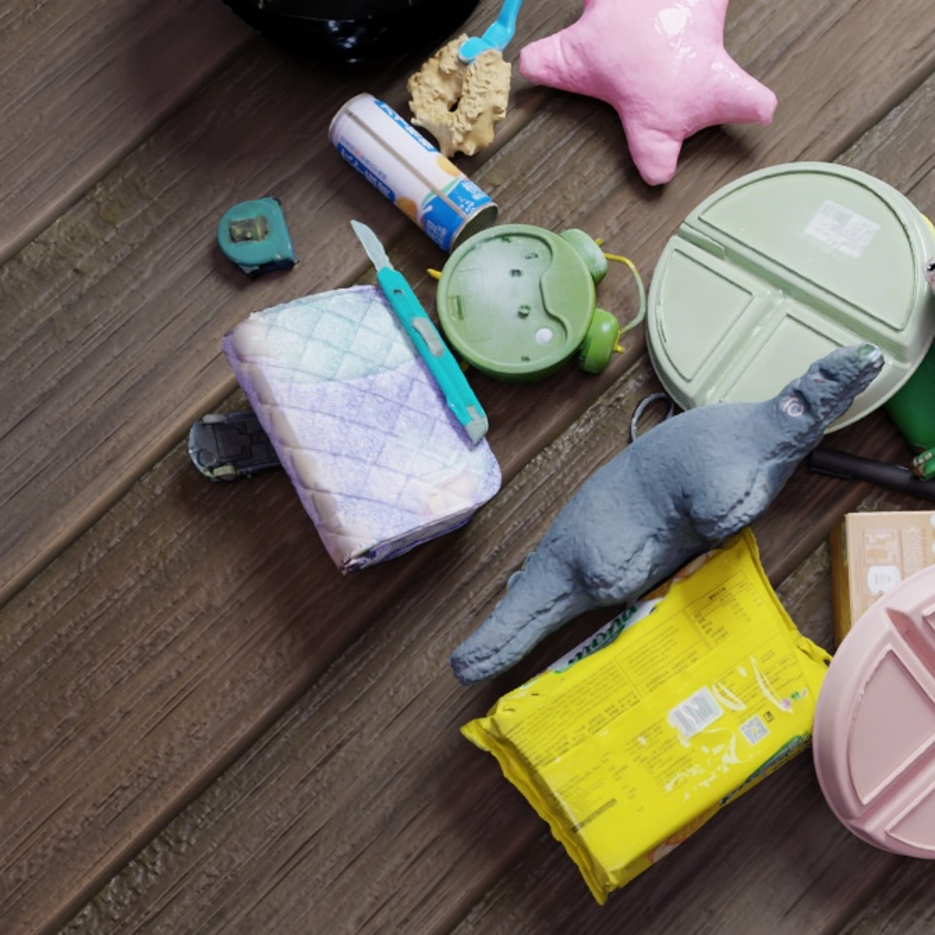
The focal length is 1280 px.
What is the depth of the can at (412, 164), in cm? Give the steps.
Edge pixels: (341, 108), (476, 233)
True size ≈ 14.2 cm
Size in the image = √((476 − 341)² + (233 − 108)²) = 184 px
Depth = focal length × true size ÷ size in the image = 1280 × 14.2 ÷ 184 = 98.8 cm
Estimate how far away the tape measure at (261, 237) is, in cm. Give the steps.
Edge pixels: (242, 202), (262, 274)
True size ≈ 5.7 cm
Size in the image = √((262 − 242)² + (274 − 202)²) = 75 px
Depth = focal length × true size ÷ size in the image = 1280 × 5.7 ÷ 75 = 97.3 cm
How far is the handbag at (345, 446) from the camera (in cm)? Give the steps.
Edge pixels: (300, 298), (429, 541)
True size ≈ 19.7 cm
Size in the image = √((429 − 300)² + (541 − 298)²) = 275 px
Depth = focal length × true size ÷ size in the image = 1280 × 19.7 ÷ 275 = 91.7 cm
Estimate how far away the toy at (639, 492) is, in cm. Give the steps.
Edge pixels: (449, 657), (873, 382)
True size ≈ 35.0 cm
Size in the image = √((873 − 449)² + (657 − 382)²) = 505 px
Depth = focal length × true size ÷ size in the image = 1280 × 35.0 ÷ 505 = 88.7 cm
